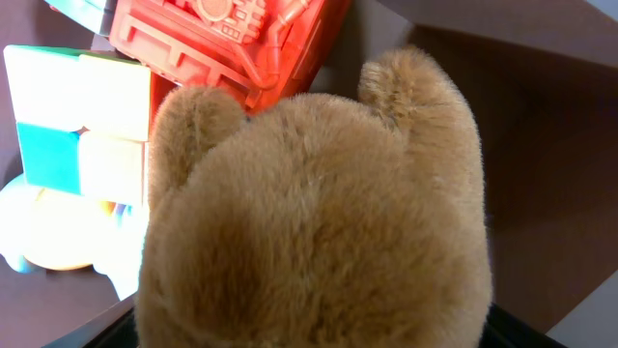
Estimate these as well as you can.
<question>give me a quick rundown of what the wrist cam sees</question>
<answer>A brown furry plush toy with two ears fills the middle of the view, seen close up inside a dark container. Behind it is a red plastic toy with moulded detail, and to the left are a multicoloured cube and another light-coloured object washed out by glare. Dark parts that look like the gripper show at the bottom edge.</answer>
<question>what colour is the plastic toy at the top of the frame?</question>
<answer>It's red.</answer>
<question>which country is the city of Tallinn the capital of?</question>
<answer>Tallinn is the capital of Estonia.</answer>
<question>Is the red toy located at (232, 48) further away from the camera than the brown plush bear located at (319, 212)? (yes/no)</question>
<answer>yes</answer>
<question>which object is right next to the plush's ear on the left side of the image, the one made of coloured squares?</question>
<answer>a multicoloured cube</answer>
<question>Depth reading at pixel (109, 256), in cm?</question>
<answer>~13.2 cm</answer>
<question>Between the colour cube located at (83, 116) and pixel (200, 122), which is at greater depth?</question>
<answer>the colour cube located at (83, 116)</answer>
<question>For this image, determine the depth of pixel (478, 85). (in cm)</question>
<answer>~12.4 cm</answer>
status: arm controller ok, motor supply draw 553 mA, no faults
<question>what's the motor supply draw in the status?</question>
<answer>553 mA</answer>
